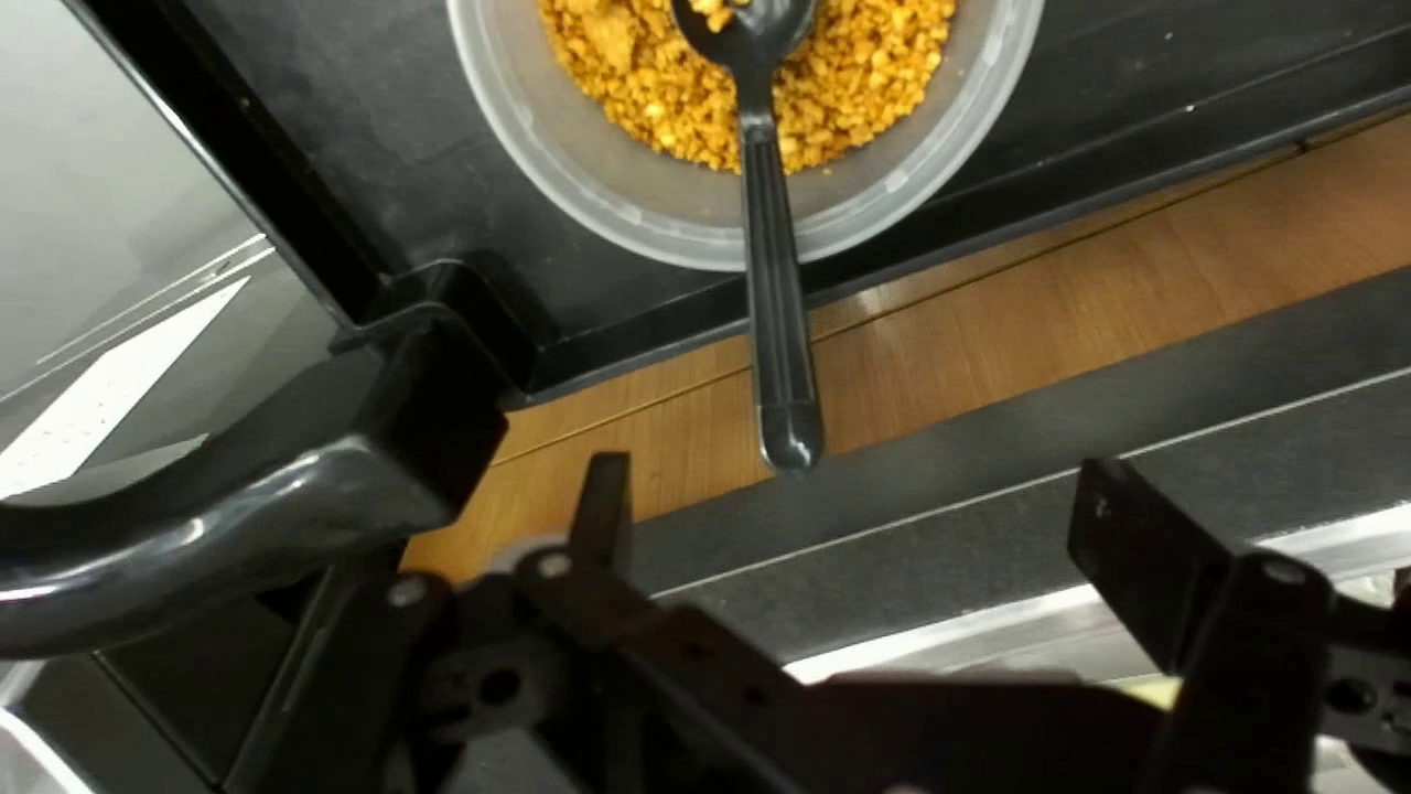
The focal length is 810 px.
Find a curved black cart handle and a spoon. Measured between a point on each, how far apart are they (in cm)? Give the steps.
Curved black cart handle: pixel (345, 470), depth ≈ 20.1 cm
Spoon: pixel (752, 31), depth ≈ 18.3 cm
Gap in the image plane ≈ 14.2 cm
Depth gap = 20.1 - 18.3 = 1.8 cm
Straight-line distance = √(gap in the image plane² + depth gap²) = √(14.2² + 1.8²) = 14.3 cm
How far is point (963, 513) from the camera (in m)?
0.258
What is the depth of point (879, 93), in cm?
19.6
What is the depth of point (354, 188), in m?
0.237
